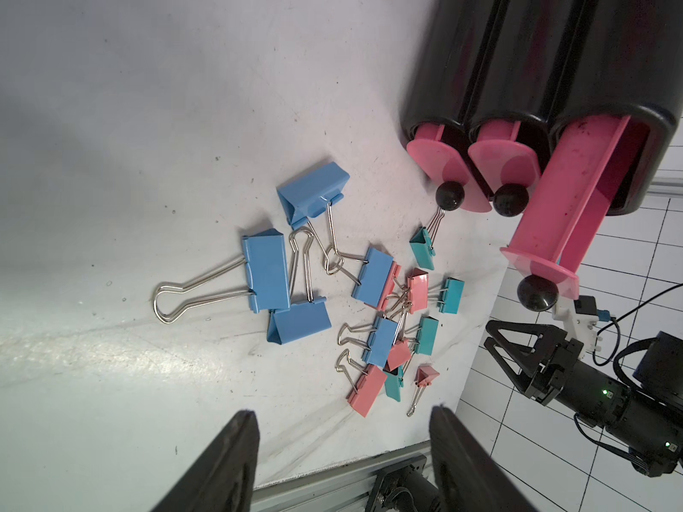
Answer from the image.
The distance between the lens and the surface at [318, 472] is 32.5 centimeters.
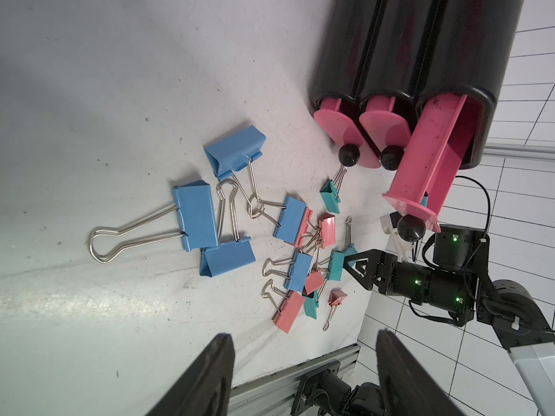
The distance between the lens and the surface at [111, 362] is 18.1 centimeters.
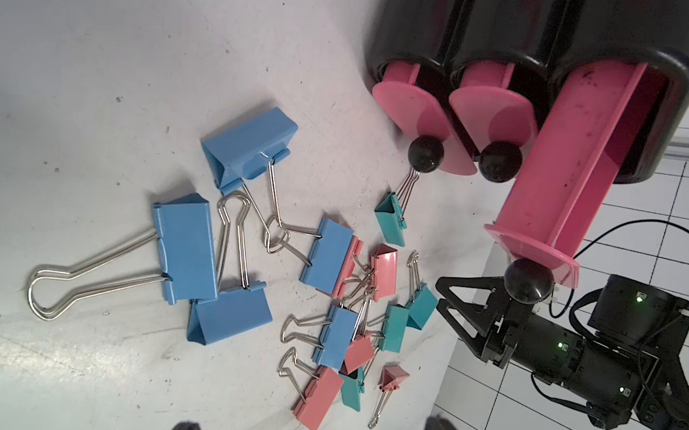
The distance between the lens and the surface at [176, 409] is 20.6 centimeters.
